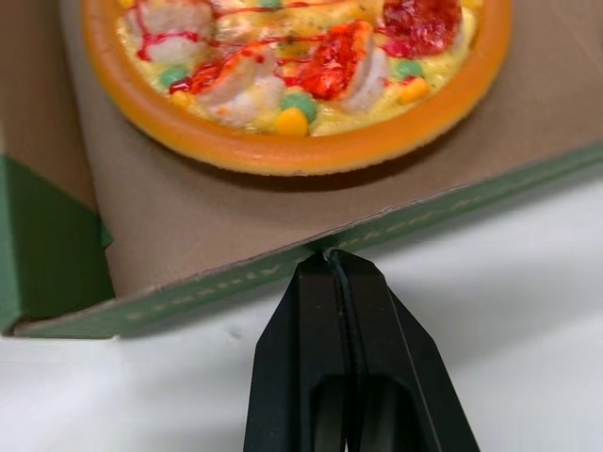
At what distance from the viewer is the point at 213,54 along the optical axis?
5.27 inches

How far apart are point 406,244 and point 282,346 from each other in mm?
84

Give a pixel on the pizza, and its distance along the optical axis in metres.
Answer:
(302, 76), 0.130 metres

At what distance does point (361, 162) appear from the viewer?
0.120 metres

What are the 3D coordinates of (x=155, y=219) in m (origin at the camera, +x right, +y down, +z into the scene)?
(-0.055, -0.003, 0.140)

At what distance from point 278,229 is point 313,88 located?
51 mm

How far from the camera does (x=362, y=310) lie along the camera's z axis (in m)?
0.067

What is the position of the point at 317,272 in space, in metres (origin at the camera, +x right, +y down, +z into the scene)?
(0.004, 0.010, 0.079)

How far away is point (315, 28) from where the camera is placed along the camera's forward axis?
135 mm

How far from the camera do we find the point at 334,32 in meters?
0.134

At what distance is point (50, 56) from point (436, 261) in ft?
0.569

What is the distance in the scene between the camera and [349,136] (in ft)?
0.392

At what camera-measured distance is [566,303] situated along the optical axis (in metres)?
0.127

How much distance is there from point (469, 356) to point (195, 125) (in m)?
0.119

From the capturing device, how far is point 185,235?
0.451 ft
